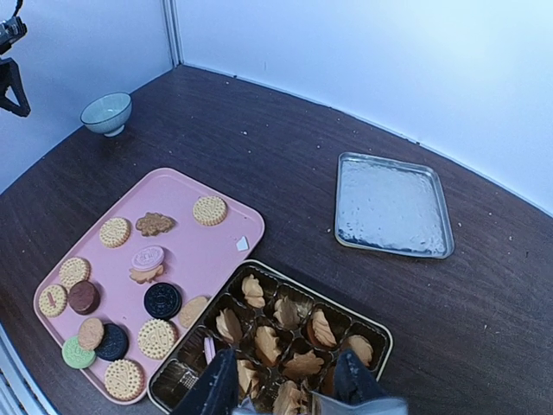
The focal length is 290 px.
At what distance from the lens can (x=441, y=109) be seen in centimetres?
49.5

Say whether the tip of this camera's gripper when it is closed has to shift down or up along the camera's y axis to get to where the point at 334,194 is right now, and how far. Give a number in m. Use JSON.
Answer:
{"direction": "up", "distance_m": 0.071}

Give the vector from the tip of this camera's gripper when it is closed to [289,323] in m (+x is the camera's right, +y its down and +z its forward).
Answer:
(0.007, 0.064, 0.186)

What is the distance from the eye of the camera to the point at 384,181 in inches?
18.21

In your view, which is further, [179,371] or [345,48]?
[345,48]

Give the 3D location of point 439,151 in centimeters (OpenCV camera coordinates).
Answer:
(33.2, -11.2, 54.7)

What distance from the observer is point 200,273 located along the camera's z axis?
348 millimetres

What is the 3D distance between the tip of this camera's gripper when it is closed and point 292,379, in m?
0.181

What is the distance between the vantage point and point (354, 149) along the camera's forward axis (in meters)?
0.518

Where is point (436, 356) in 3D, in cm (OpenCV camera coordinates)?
(18.9, 18.3, 28.8)

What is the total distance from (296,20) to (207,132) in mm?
301

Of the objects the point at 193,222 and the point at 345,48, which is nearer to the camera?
the point at 193,222

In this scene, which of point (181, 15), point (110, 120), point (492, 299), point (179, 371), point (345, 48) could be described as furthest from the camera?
point (181, 15)

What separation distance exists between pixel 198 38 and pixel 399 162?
60.4 centimetres

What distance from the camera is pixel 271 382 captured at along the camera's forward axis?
237mm

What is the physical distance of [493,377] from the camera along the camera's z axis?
0.262 meters

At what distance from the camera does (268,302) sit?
0.292 meters

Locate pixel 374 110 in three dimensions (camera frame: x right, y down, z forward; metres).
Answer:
(0.199, -0.201, 0.579)

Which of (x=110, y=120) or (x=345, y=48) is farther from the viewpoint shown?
(x=345, y=48)

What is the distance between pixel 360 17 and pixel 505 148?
380 mm

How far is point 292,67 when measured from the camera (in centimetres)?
61.2

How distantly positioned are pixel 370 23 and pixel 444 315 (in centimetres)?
50.1

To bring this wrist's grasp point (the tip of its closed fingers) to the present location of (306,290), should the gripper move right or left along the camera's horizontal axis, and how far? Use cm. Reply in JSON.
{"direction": "right", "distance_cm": 2.4}

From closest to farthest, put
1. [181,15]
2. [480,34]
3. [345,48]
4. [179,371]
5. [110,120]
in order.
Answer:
1. [179,371]
2. [480,34]
3. [110,120]
4. [345,48]
5. [181,15]

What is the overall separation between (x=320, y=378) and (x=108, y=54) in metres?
0.781

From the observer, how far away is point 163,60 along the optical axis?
2.404 feet

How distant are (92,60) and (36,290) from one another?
21.07 inches
